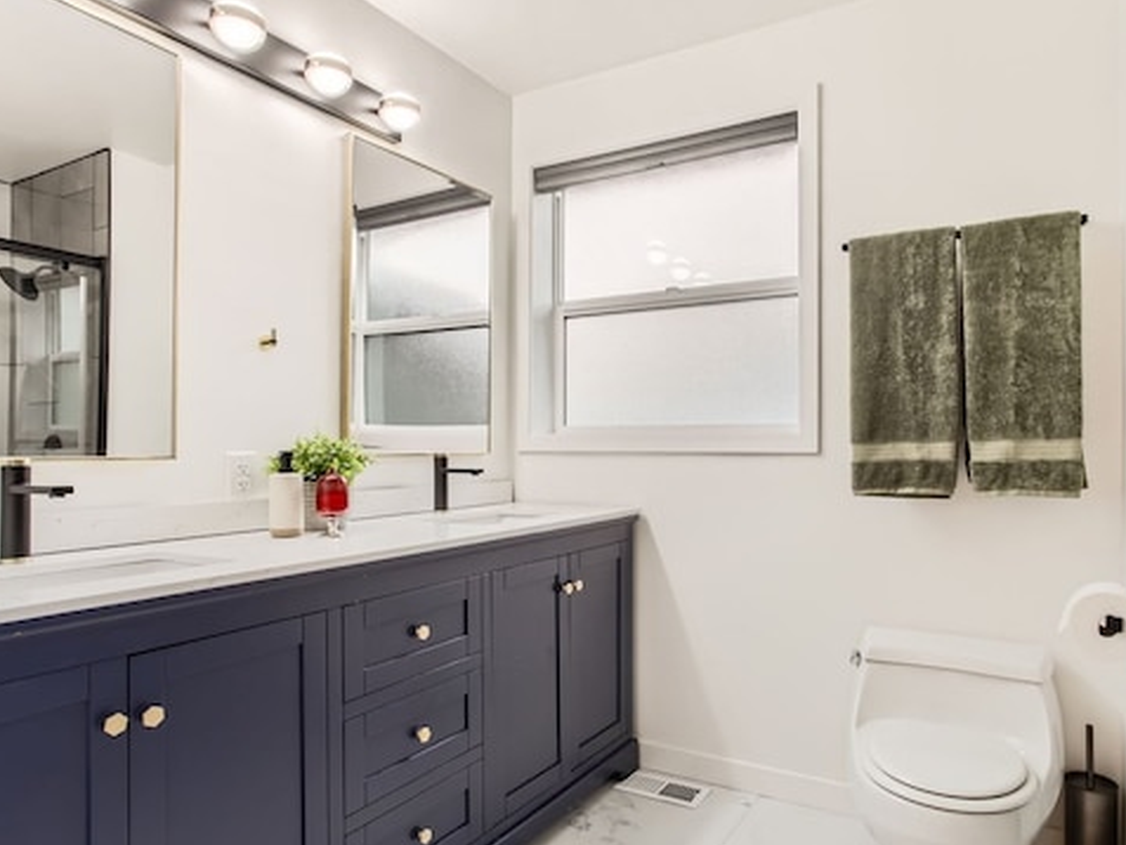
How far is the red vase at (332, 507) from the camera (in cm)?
188.6
